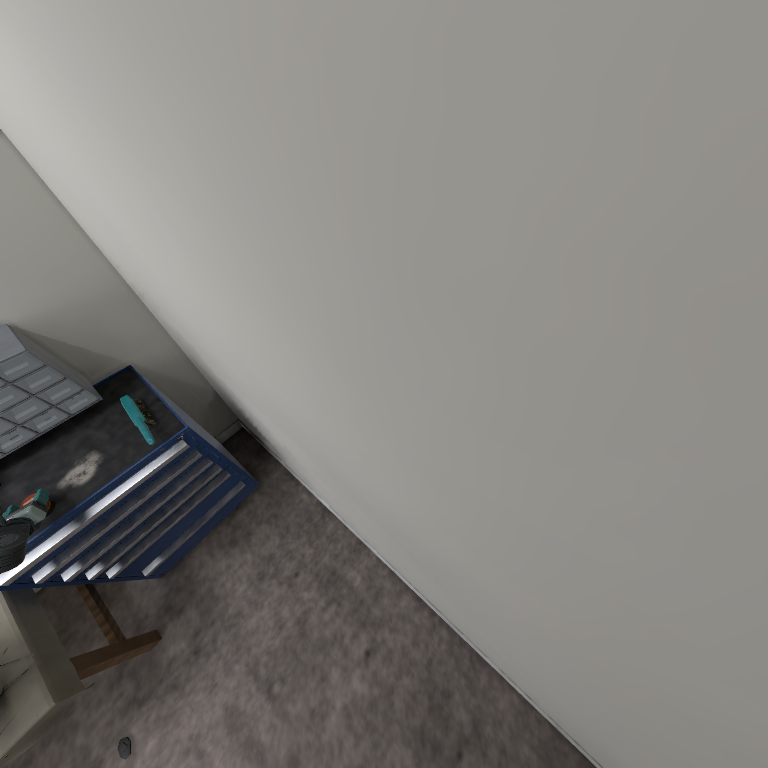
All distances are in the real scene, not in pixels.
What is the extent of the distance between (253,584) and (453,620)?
1.135 metres

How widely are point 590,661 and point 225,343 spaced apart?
0.833 m

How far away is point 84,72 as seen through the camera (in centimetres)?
24.2

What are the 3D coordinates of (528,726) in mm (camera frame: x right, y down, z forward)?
(730, 1731, 1378)

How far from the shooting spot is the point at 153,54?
17.3cm

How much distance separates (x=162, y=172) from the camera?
0.269 meters

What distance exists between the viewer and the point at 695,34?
61mm

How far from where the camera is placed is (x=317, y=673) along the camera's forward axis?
1419mm

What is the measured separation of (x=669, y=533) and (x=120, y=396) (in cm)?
160.8

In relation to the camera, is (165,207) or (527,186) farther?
(165,207)

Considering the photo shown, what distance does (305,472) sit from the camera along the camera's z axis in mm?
1357

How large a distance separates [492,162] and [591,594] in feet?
1.180

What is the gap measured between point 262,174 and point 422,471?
1.041ft

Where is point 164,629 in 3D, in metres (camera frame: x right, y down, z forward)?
(-1.176, 1.315, 1.461)

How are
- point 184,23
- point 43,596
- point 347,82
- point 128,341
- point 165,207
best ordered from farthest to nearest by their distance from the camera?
point 43,596 > point 128,341 > point 165,207 > point 184,23 > point 347,82

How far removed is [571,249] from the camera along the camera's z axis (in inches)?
3.92

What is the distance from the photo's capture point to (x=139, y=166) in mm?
294

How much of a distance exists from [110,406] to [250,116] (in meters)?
1.441

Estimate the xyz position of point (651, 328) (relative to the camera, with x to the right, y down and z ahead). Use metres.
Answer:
(0.098, -0.020, 0.099)

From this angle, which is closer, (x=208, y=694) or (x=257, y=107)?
(x=257, y=107)

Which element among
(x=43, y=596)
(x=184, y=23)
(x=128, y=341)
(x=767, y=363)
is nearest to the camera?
(x=767, y=363)

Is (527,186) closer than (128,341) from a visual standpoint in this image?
Yes

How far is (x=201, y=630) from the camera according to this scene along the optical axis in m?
1.471
